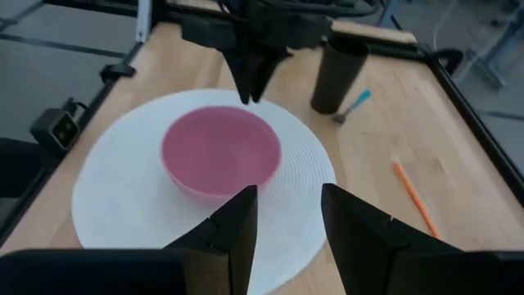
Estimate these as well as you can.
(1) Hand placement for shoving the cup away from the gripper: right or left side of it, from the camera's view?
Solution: left
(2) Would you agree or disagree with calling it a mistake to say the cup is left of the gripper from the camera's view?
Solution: agree
